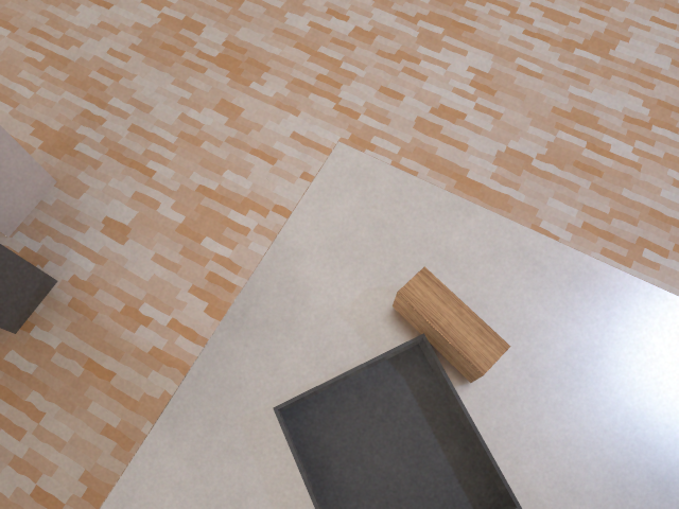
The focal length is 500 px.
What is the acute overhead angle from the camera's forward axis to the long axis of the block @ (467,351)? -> roughly 43 degrees
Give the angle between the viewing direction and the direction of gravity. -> roughly 22 degrees
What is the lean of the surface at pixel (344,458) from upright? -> roughly 90 degrees
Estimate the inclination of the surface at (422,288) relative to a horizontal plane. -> roughly 0 degrees
